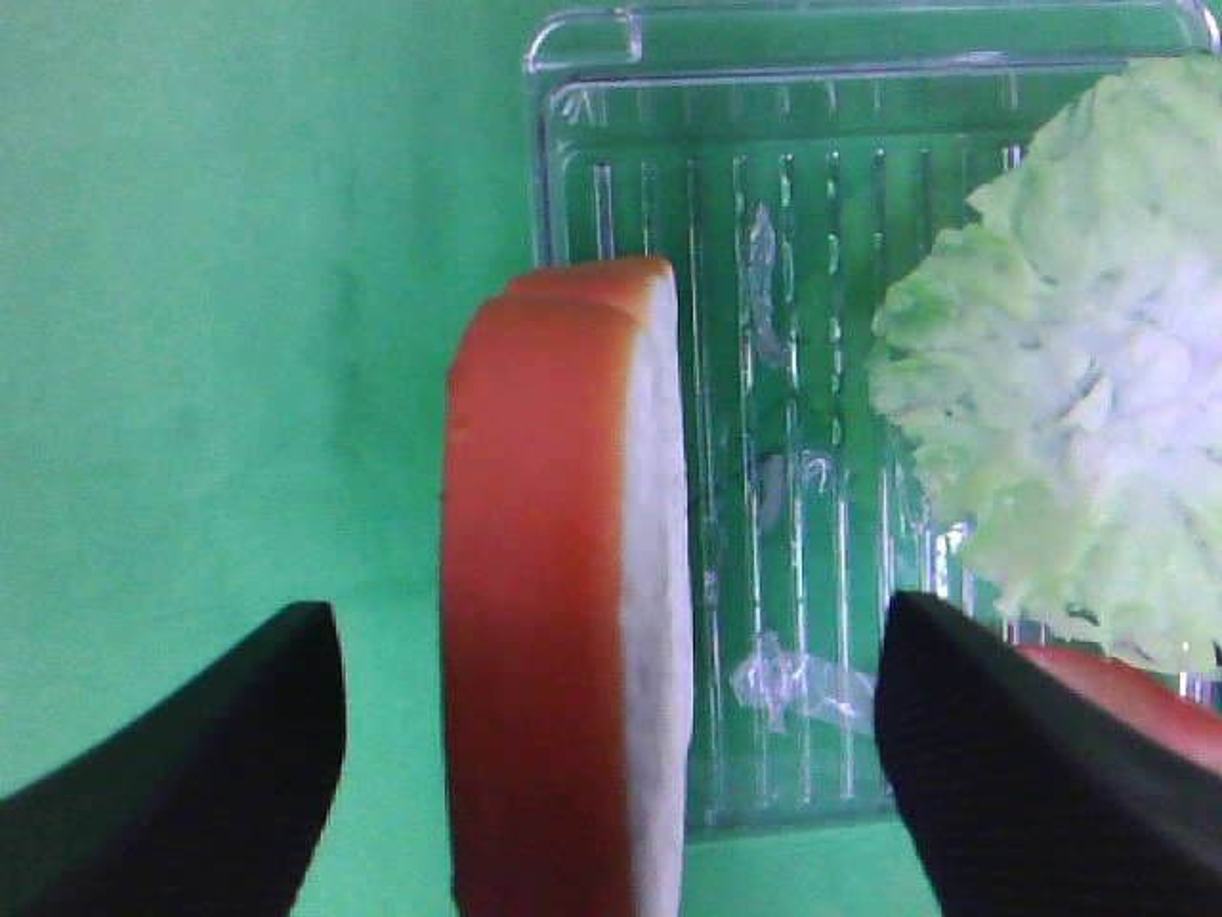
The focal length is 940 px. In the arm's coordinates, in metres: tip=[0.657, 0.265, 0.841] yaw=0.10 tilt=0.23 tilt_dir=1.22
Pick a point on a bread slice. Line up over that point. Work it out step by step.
Bread slice: at (564, 574)
Going straight down, the gripper lands at: (607, 664)
Error right in the image ≈ -0.008 m
Error up in the image ≈ 0.021 m
Image right, in the arm's axes = (cos(yaw), sin(yaw)) = (cos(0.10), sin(0.10)) = (0.995, 0.100)
Image up, in the arm's axes = (-sin(yaw), cos(yaw)) = (-0.100, 0.995)
Move = error right × image right + error up × image up = -0.008 × (0.995, 0.100) + 0.021 × (-0.100, 0.995) = (-0.010, 0.020) m
Goal = tip + move = (0.657, 0.265) + (-0.010, 0.020) = (0.647, 0.285) m
Length of the move = √((-0.010)² + 0.020²) = 0.022 m
Lined up already (within 0.02 m)? 0.022 ≥ 0.02, so no
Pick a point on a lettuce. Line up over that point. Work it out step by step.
Lettuce: at (1070, 363)
Going straight down, the gripper lands at: (607, 664)
Error right in the image ≈ 0.099 m
Error up in the image ≈ 0.033 m
Image right, in the arm's axes = (cos(yaw), sin(yaw)) = (cos(0.10), sin(0.10)) = (0.995, 0.100)
Image up, in the arm's axes = (-sin(yaw), cos(yaw)) = (-0.100, 0.995)
Move = error right × image right + error up × image up = 0.099 × (0.995, 0.100) + 0.033 × (-0.100, 0.995) = (0.095, 0.043) m
Goal = tip + move = (0.657, 0.265) + (0.095, 0.043) = (0.752, 0.308) m
Length of the move = √(0.095² + 0.043²) = 0.104 m
Lined up already (within 0.02 m)? 0.104 ≥ 0.02, so no
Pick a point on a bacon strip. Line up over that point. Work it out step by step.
Bacon strip: at (1127, 698)
Going straight down, the gripper lands at: (607, 664)
Error right in the image ≈ 0.125 m
Error up in the image ≈ -0.042 m
Image right, in the arm's axes = (cos(yaw), sin(yaw)) = (cos(0.10), sin(0.10)) = (0.995, 0.100)
Image up, in the arm's axes = (-sin(yaw), cos(yaw)) = (-0.100, 0.995)
Move = error right × image right + error up × image up = 0.125 × (0.995, 0.100) + (-0.042) × (-0.100, 0.995) = (0.129, -0.029) m
Goal = tip + move = (0.657, 0.265) + (0.129, -0.029) = (0.786, 0.236) m
Length of the move = √(0.129² + (-0.029)²) = 0.132 m
Lined up already (within 0.02 m)? 0.132 ≥ 0.02, so no
